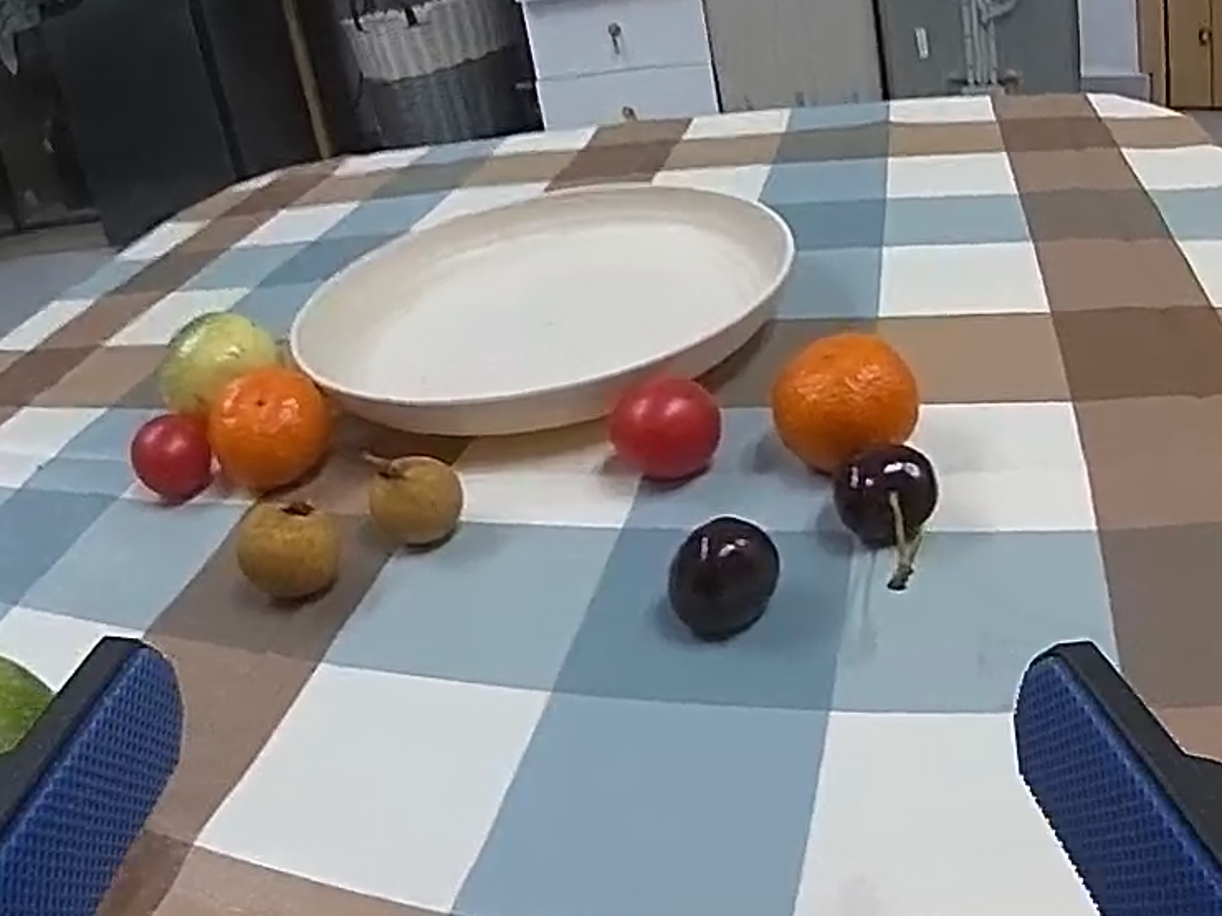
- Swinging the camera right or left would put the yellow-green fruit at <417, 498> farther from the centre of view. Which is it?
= right
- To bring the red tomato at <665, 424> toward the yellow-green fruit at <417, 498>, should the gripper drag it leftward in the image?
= yes
